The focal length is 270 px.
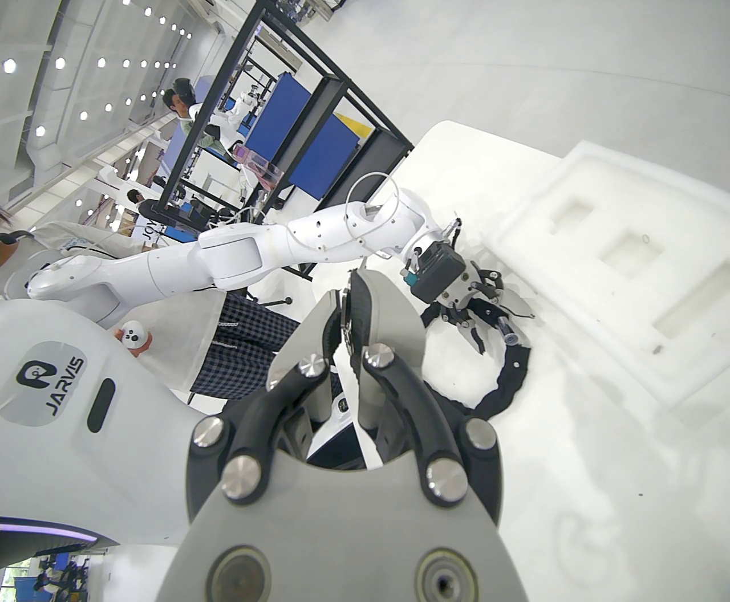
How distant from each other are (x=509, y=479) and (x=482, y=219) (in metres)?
0.419

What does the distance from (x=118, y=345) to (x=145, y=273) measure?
14.6 cm

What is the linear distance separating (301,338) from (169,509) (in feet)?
1.463

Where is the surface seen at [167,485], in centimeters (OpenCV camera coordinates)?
(-25.2, 26.6, 35.7)

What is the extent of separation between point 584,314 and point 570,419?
0.128 meters

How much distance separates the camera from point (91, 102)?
438.9cm

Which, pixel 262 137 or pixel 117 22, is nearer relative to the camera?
pixel 262 137

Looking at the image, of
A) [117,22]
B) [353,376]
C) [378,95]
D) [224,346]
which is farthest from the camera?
[117,22]

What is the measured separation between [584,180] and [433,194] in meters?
0.315

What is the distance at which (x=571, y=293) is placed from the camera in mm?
327

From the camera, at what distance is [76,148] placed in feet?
15.319

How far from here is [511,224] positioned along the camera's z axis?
41.7 cm

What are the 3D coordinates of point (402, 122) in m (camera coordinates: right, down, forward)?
(0.355, -1.221, 1.932)

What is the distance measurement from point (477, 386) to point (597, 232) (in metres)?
0.267

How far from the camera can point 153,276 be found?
1.554 feet

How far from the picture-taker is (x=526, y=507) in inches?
12.33

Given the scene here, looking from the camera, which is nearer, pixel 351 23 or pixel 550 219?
pixel 550 219

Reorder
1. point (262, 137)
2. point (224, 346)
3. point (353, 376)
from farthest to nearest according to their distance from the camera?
1. point (262, 137)
2. point (224, 346)
3. point (353, 376)

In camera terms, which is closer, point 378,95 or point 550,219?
point 550,219

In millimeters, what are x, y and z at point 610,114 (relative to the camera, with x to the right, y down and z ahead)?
(963, -661, 913)

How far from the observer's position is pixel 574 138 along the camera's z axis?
99.2cm

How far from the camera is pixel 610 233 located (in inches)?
12.48

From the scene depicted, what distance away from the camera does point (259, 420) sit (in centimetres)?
7.0
